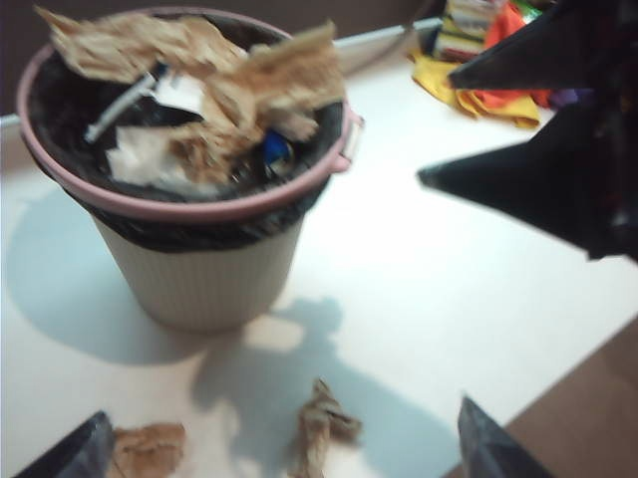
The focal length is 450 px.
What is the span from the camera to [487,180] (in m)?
0.206

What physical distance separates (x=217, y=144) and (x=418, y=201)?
0.414m

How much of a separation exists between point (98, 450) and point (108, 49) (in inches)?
14.08

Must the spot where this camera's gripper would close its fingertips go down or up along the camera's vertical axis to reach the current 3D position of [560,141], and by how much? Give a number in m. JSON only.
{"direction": "up", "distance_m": 0.075}

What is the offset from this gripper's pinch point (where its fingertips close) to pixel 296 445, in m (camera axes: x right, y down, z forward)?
(-0.022, 0.171, 0.367)

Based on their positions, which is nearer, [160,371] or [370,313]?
[160,371]

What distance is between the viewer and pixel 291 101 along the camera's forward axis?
37.3 cm

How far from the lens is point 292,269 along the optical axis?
58.6 centimetres

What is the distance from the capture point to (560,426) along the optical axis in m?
1.268

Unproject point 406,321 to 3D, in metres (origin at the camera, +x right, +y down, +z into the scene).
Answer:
(0.099, 0.101, 0.566)

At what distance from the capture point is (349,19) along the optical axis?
872 mm

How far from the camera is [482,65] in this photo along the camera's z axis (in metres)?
0.255

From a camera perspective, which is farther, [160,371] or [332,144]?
[160,371]

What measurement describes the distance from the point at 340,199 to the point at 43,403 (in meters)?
0.435

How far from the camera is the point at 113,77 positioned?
35.8 centimetres

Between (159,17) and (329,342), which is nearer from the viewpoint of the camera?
(159,17)

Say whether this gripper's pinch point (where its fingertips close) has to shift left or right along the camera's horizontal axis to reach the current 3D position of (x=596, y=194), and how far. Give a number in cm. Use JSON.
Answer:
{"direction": "right", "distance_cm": 11.2}

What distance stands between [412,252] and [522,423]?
896 millimetres

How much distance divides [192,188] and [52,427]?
29.4 centimetres

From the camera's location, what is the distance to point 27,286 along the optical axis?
51.9cm

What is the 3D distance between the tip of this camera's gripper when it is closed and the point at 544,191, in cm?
15.3

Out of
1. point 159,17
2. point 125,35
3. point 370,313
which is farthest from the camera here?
point 370,313

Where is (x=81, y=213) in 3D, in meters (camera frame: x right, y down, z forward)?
(-0.318, -0.034, 0.588)

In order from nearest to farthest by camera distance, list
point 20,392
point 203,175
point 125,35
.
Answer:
1. point 203,175
2. point 125,35
3. point 20,392

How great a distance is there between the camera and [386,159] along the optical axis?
29.09 inches

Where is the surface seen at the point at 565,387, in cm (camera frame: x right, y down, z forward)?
(70.2, 43.6, 134.1)
